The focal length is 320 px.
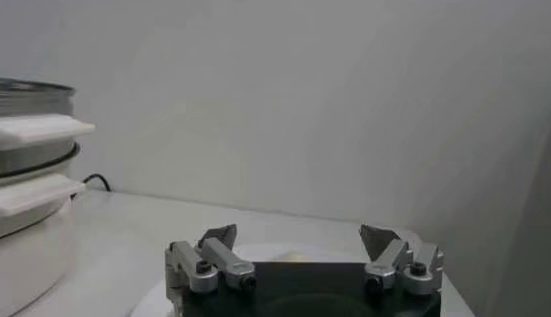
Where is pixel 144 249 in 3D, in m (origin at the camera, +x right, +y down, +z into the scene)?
(-0.190, 0.131, 0.476)

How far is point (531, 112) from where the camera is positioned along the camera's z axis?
1.725 ft

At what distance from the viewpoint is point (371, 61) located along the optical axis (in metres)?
0.548

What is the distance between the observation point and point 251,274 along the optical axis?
0.148m

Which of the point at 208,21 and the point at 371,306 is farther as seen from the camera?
the point at 208,21

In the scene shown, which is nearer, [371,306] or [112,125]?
[371,306]

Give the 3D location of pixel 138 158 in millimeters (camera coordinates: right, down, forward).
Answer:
(-275, 1, 659)

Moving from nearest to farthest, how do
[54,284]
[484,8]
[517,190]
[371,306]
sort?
[371,306] < [54,284] < [484,8] < [517,190]

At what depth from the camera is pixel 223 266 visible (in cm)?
15.6

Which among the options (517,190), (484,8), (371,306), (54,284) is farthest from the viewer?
(517,190)

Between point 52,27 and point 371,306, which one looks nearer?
point 371,306

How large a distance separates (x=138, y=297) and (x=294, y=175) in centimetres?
33.2

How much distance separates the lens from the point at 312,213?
2.056ft

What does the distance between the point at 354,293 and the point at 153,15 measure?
0.617 meters

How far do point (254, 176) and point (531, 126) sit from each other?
491 mm

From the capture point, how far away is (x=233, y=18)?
1.898 feet

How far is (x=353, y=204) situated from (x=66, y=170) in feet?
1.500

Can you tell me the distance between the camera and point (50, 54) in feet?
2.104

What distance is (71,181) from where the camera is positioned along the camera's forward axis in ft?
1.106

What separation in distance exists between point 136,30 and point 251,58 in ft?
0.750

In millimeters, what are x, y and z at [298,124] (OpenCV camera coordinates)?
(42, -62, 592)

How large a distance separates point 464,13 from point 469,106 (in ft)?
0.496

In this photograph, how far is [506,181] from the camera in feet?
1.820
